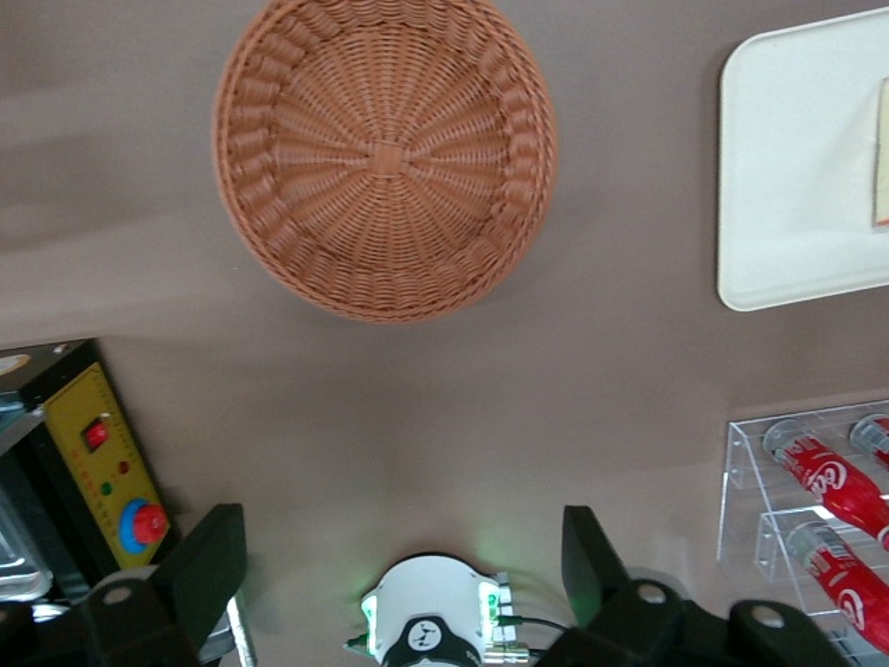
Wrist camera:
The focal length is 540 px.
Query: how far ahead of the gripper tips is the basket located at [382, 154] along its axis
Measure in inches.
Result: About 14.4 in, forward only.
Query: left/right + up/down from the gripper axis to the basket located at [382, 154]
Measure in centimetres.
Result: It's 4.6 cm left and 16.6 cm up in the gripper's frame.
